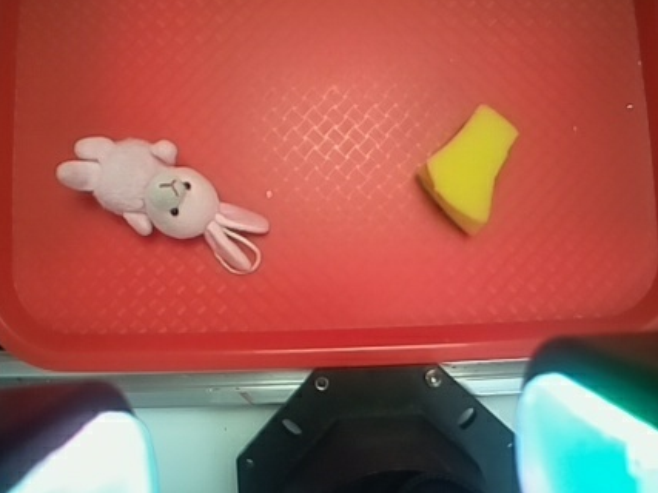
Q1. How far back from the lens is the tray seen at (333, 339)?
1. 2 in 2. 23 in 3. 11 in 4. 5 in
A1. 3

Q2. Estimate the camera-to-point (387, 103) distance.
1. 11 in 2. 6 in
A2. 1

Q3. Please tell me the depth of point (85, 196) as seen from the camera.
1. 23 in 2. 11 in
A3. 2

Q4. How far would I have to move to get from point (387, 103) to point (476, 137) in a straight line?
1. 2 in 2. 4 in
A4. 1

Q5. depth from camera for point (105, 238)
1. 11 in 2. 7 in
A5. 1

